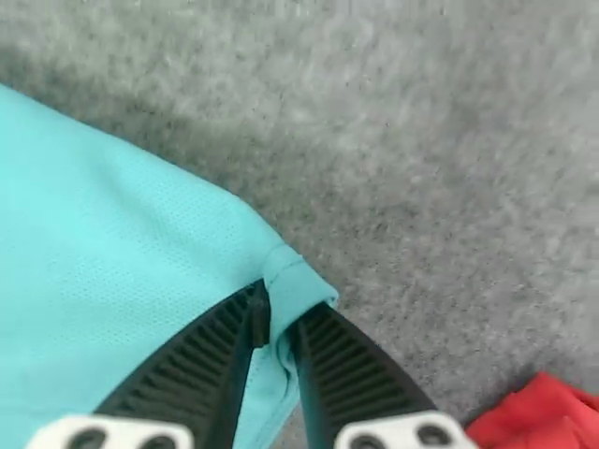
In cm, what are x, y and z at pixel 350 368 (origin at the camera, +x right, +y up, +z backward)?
(1.2, -3.3, -9.5)

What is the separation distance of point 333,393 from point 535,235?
0.167m

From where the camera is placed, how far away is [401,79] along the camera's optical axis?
0.618 feet

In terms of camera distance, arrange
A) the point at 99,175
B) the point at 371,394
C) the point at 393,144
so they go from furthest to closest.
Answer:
the point at 393,144 > the point at 99,175 > the point at 371,394

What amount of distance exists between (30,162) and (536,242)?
0.220 m

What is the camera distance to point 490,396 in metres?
0.215

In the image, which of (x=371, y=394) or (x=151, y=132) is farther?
(x=151, y=132)

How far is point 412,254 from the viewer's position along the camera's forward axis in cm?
19.9

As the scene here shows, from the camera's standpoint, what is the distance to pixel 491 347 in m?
0.213

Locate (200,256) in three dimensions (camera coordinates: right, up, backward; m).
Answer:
(-0.034, -0.013, -0.149)

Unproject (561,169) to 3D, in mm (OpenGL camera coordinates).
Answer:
(130, 25, -210)

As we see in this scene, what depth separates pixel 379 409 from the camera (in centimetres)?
8.3

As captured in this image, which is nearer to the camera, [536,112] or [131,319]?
[131,319]

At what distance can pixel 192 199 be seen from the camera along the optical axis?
146mm

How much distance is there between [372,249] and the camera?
0.637 feet

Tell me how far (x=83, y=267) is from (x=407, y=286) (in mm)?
137

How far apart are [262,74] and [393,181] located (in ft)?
0.244

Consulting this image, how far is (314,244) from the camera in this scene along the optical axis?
0.619 ft

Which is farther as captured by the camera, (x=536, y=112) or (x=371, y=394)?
(x=536, y=112)

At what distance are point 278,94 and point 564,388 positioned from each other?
19.1 centimetres

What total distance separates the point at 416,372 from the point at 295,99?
0.140 metres

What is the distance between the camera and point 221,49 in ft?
0.567

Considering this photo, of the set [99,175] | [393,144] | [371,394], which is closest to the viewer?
[371,394]
